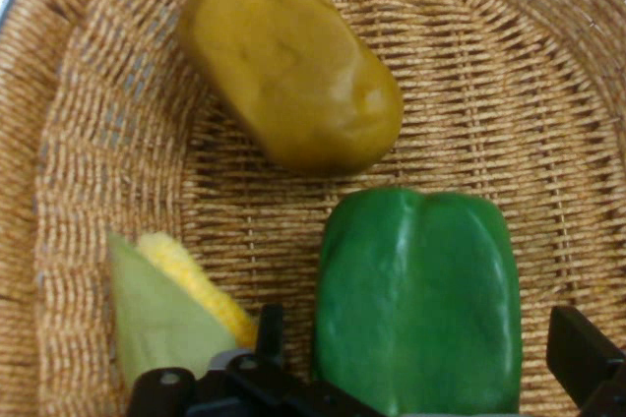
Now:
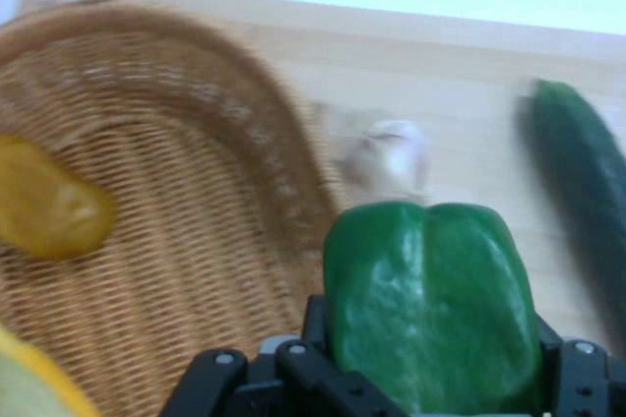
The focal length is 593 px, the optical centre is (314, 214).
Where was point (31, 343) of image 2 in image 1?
[220, 291]
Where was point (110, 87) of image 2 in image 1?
out of view
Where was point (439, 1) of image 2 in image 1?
out of view
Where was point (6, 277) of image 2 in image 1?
[197, 182]
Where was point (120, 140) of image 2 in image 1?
[412, 18]
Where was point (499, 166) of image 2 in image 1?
out of view
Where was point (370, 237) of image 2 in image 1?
moved
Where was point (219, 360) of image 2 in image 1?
on the gripper
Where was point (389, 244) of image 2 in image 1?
moved
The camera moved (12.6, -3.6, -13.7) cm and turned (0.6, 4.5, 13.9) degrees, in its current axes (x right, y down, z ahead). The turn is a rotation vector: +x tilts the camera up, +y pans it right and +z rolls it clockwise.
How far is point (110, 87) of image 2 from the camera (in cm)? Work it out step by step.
Same point in image 1: out of view, so can't triangulate
Depth by eye ≈ 38.3 cm
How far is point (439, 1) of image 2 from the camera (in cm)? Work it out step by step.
Same point in image 1: out of view, so can't triangulate
Depth by eye ≈ 40.5 cm
